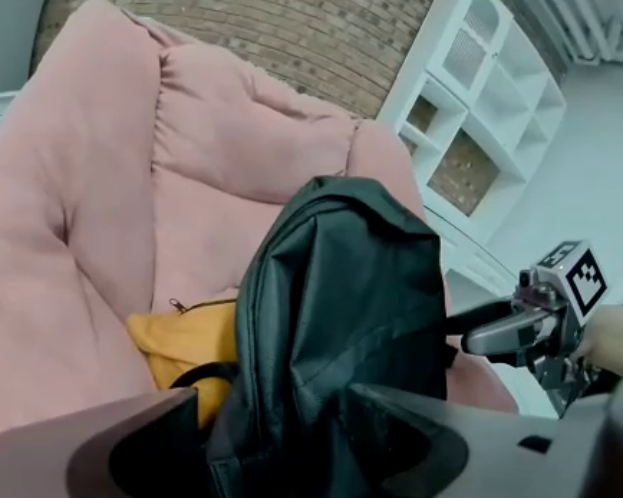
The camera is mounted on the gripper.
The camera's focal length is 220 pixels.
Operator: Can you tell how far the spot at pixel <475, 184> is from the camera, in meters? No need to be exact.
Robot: Depth: 1.40 meters.
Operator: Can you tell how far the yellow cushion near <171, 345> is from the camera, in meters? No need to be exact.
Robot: Depth: 0.15 meters.
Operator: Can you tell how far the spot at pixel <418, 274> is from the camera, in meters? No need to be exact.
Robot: Depth: 0.20 meters.
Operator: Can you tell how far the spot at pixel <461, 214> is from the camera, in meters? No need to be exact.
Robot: Depth: 1.47 meters.
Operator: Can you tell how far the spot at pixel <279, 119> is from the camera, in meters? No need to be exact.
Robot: Depth: 0.31 meters.
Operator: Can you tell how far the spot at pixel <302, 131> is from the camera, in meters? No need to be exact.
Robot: Depth: 0.34 meters.
